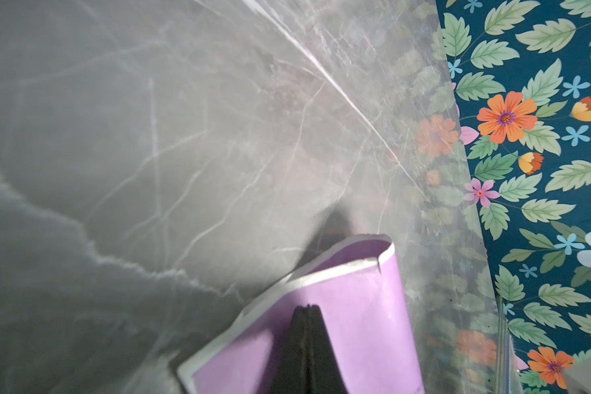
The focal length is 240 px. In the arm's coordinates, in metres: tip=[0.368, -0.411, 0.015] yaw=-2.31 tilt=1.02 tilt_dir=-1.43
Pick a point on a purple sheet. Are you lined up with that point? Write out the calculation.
Purple sheet: pixel (241, 353)
Spot straight below the gripper: (311, 316)
Gap right in the picture ~ -0.031 m
Gap up in the picture ~ -0.004 m
Picture right, in the arm's axes = (cos(yaw), sin(yaw)) = (cos(-2.31), sin(-2.31)) = (-0.674, -0.739)
Picture up, in the arm's axes = (-sin(yaw), cos(yaw)) = (0.739, -0.674)
Move = gap right * picture right + gap up * picture up = -0.031 * (-0.674, -0.739) + (-0.004) * (0.739, -0.674) = (0.018, 0.026) m
New position = tip + move = (0.368, -0.411) + (0.018, 0.026) = (0.386, -0.385) m
Distance to move = sqrt(0.018**2 + 0.026**2) = 0.032 m
Lined up (within 0.02 m)? 0.032 >= 0.02, so no
